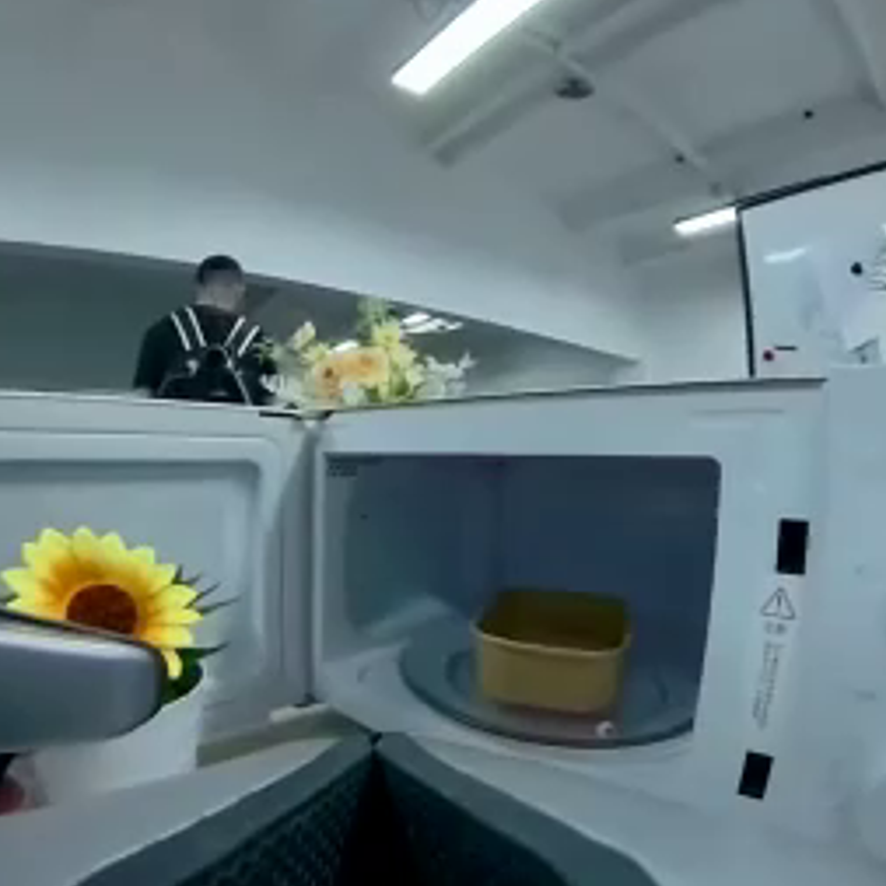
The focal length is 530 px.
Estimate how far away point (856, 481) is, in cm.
14.4
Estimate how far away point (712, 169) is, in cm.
354.3
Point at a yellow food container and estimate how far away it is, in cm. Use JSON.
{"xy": [523, 663], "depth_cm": 33.4}
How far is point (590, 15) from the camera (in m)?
2.305
